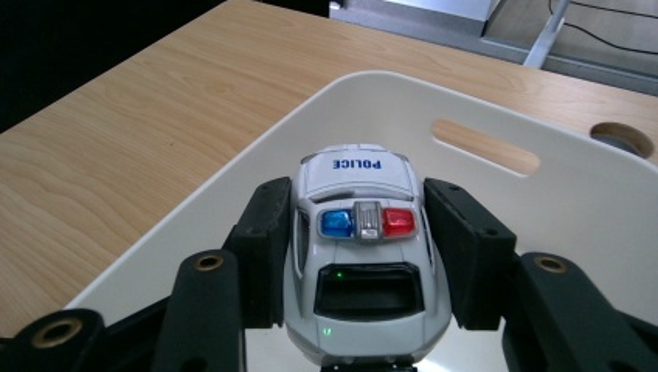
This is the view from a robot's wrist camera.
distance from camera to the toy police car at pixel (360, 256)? 2.8 inches
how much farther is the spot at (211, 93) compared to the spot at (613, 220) 7.8 inches
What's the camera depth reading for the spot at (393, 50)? 16.6 inches
